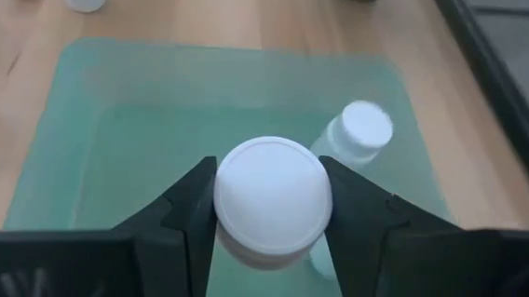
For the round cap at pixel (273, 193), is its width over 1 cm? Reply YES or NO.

YES

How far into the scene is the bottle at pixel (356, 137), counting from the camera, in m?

0.198 m

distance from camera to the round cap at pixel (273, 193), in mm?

88 mm

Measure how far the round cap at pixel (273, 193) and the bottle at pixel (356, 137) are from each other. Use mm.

130 mm

